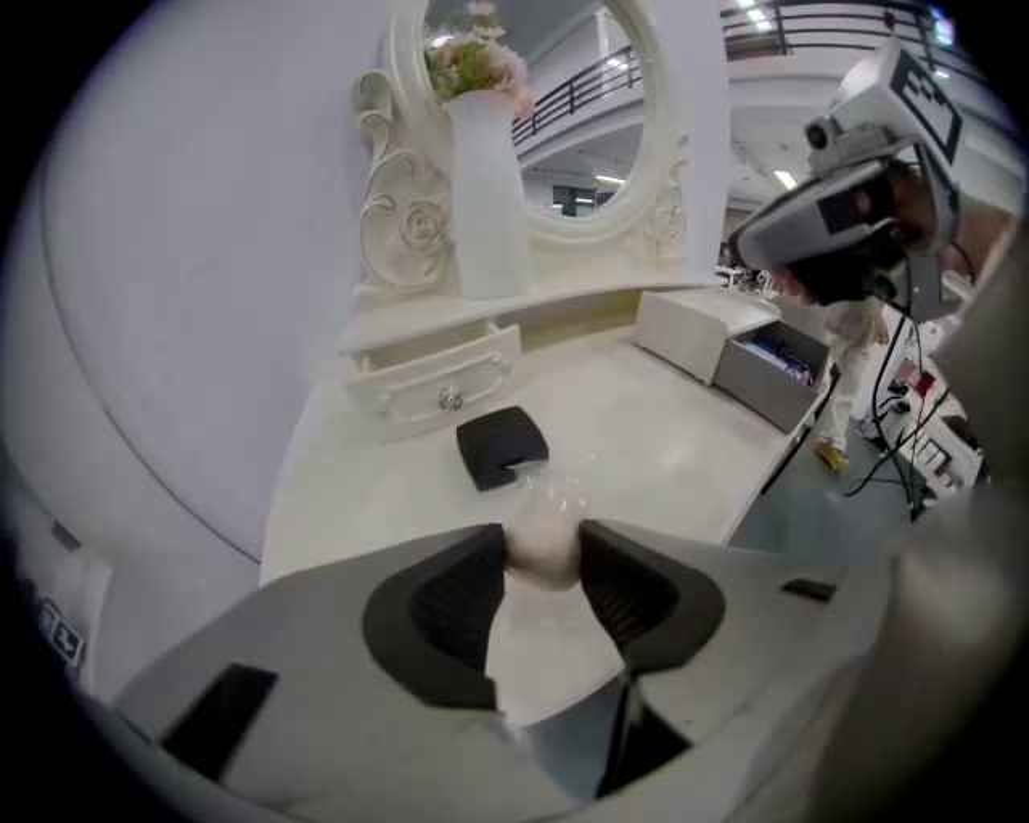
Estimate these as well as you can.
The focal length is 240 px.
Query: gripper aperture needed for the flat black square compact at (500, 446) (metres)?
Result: I'd put it at 0.064 m.
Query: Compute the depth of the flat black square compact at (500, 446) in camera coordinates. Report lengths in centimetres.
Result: Roughly 18.9 cm from the viewpoint.
